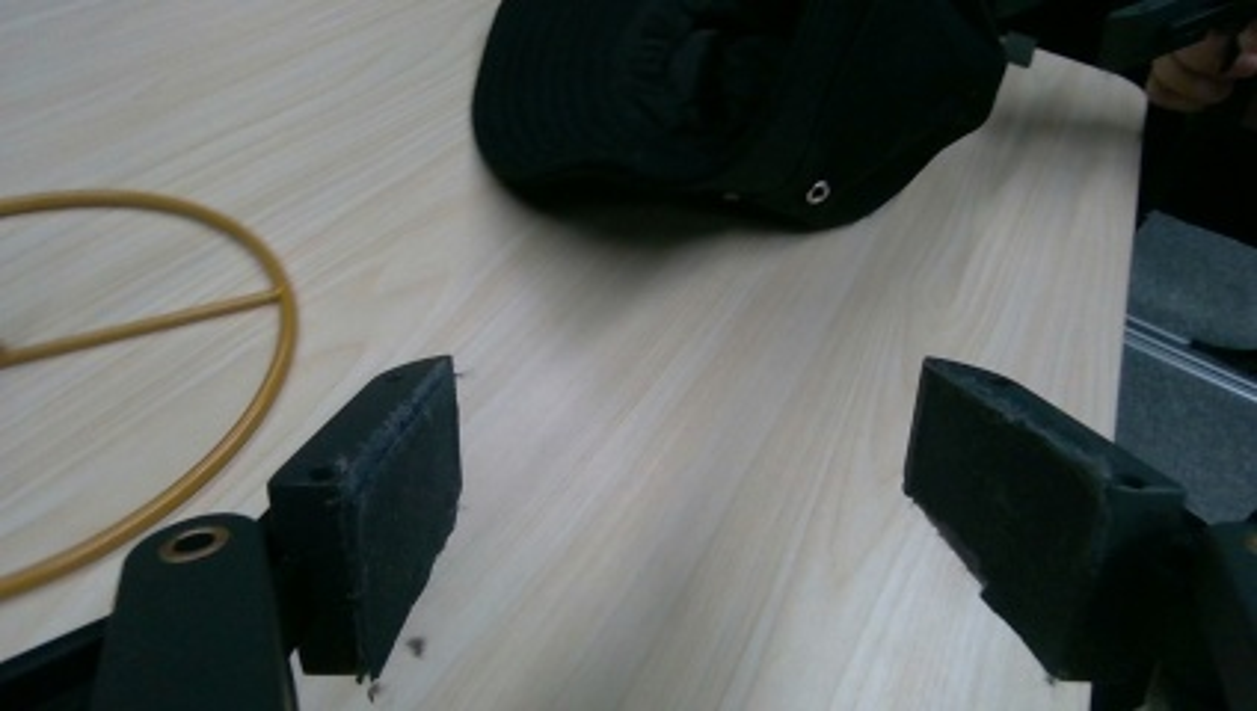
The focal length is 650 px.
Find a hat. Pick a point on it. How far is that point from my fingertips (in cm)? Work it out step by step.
Where the fingertips would meet: pixel (683, 398), depth ≈ 11.4 cm
Hat: pixel (769, 105), depth ≈ 20.8 cm
Ahead = object depth - fingertip depth = 20.8 - 11.4 = 9.4 cm
Right of the fingertips ≈ 3.6 cm
Down from the fingertips ≈ -8.9 cm
Distance = √(ahead² + right² + down²) = √(9.4² + 3.6² + (-8.9)²) = 13.4 cm
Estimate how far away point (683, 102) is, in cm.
30.0
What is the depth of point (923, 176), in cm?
32.4
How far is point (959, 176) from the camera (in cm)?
32.8
